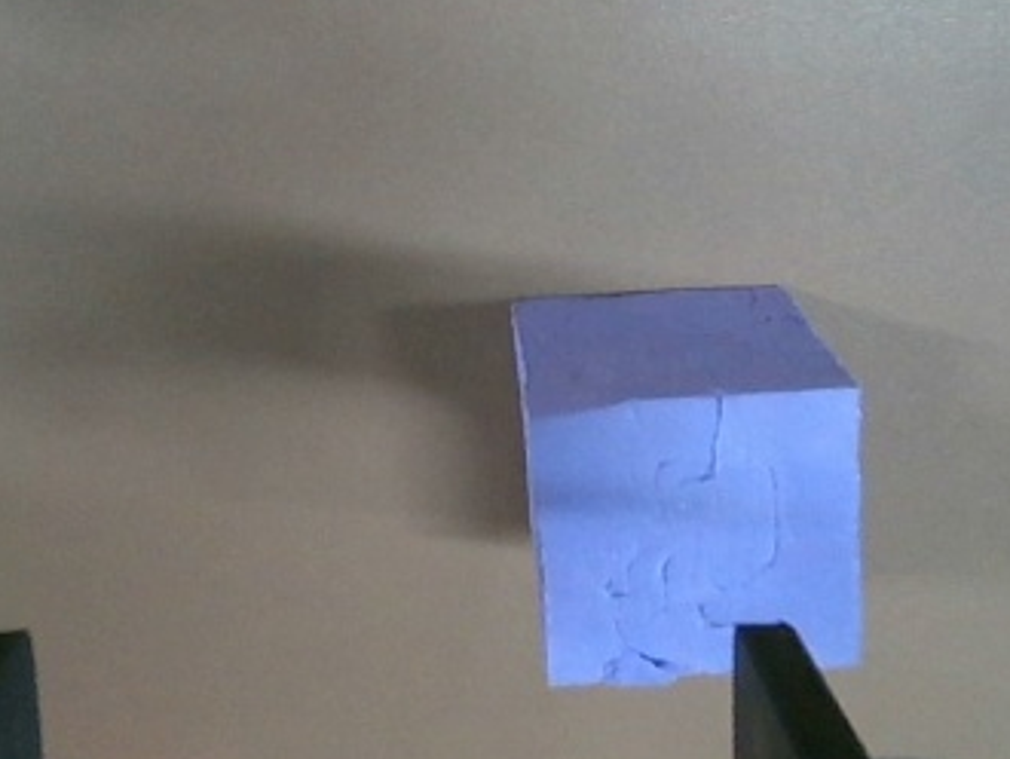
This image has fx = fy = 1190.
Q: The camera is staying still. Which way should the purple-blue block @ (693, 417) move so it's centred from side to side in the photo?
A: Left.
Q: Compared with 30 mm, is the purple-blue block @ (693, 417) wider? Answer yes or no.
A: Yes.
